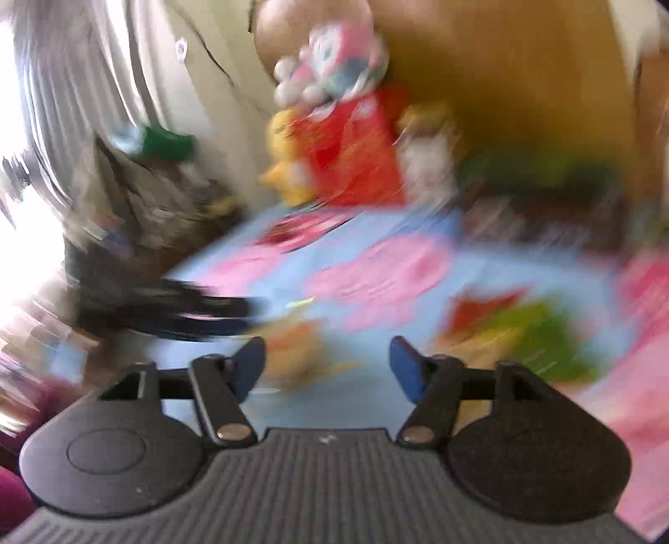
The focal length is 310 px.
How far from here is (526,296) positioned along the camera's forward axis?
8.74 inches

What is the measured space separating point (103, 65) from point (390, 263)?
2086 mm

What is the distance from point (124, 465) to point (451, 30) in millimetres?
556

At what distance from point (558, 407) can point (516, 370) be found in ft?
0.071

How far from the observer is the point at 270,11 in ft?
1.732

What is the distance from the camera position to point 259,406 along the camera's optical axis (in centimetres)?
23.3

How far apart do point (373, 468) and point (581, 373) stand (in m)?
0.184

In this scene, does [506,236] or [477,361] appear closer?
[477,361]

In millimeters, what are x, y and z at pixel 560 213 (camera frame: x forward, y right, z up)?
(215, 207, 48)

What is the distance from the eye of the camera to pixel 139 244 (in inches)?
28.94

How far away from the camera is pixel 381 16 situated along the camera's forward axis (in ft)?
1.322

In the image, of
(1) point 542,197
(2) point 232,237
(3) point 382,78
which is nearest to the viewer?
(1) point 542,197

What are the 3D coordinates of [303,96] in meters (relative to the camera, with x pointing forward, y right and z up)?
(0.476, -0.038, 0.294)

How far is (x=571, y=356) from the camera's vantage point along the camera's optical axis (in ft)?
0.498

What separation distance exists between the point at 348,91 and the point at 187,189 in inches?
23.27

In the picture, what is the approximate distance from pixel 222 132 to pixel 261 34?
0.291m

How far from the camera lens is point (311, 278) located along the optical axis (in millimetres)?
383

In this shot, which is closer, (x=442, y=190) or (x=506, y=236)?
(x=506, y=236)

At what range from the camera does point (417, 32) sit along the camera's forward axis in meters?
0.387

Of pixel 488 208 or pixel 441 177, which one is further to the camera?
pixel 441 177

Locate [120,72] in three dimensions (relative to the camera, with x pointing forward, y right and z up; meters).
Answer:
(0.846, -0.809, 0.773)

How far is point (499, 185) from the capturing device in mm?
251

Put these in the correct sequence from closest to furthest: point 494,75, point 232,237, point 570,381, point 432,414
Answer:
point 432,414 → point 570,381 → point 494,75 → point 232,237
